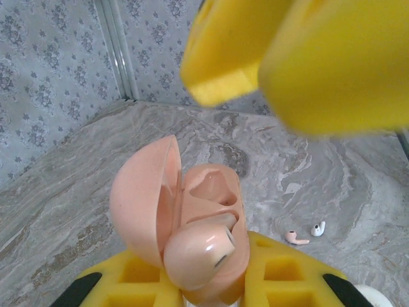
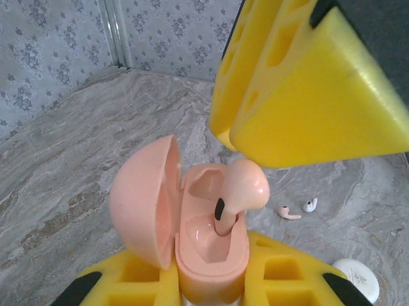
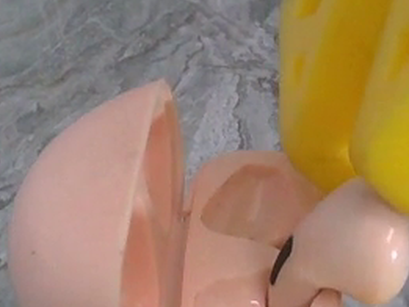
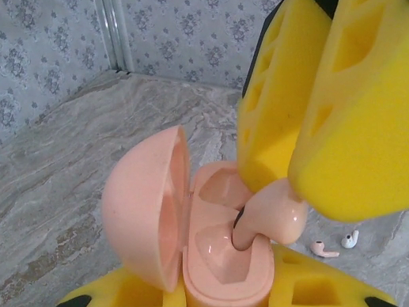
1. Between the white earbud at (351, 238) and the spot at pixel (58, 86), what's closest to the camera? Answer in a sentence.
Of the two, the white earbud at (351, 238) and the spot at pixel (58, 86), the one nearest the camera is the white earbud at (351, 238).
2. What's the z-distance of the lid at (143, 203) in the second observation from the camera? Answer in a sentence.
Seen from the camera, the lid at (143, 203) in the second observation lies at a depth of 60 millimeters.
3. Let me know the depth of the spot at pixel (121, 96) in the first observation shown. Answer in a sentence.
From the lens, the spot at pixel (121, 96) in the first observation shown is about 755 millimeters away.
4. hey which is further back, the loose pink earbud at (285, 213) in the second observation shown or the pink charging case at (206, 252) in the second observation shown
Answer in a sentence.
Given the loose pink earbud at (285, 213) in the second observation shown and the pink charging case at (206, 252) in the second observation shown, the farther one from the lens is the loose pink earbud.
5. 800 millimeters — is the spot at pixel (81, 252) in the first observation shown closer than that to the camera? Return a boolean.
true
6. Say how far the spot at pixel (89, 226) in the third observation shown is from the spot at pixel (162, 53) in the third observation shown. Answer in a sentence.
Between the spot at pixel (89, 226) in the third observation shown and the spot at pixel (162, 53) in the third observation shown, the distance is 495 millimeters.
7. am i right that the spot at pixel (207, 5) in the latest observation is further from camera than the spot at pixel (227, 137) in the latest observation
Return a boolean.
true
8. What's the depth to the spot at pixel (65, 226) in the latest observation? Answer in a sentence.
The distance from the camera to the spot at pixel (65, 226) in the latest observation is 394 millimeters.
